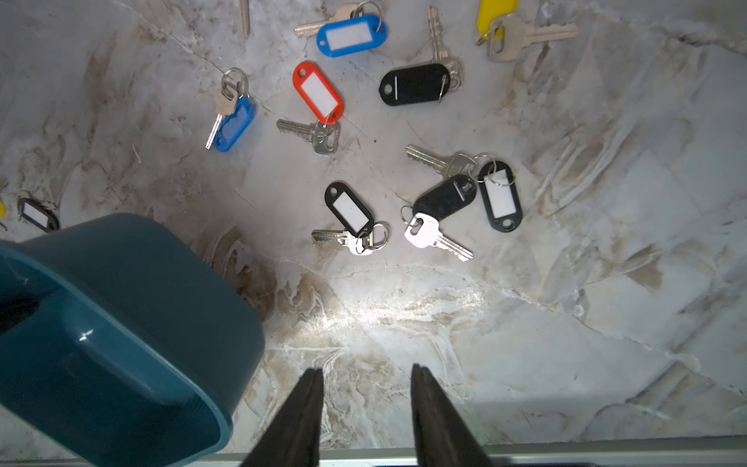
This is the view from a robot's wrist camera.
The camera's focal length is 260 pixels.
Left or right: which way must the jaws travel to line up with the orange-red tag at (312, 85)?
Left
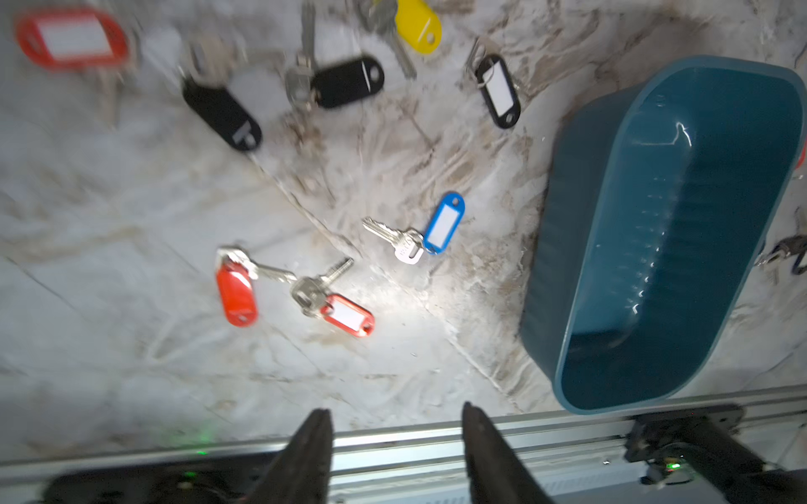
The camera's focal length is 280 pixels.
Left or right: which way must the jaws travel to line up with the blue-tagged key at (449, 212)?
Right
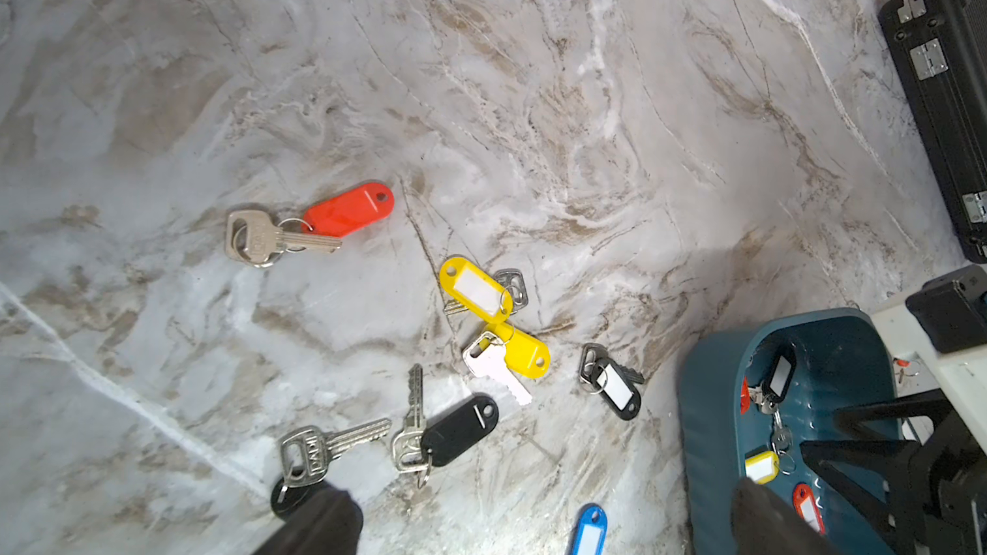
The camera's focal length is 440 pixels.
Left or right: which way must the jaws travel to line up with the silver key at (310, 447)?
Left
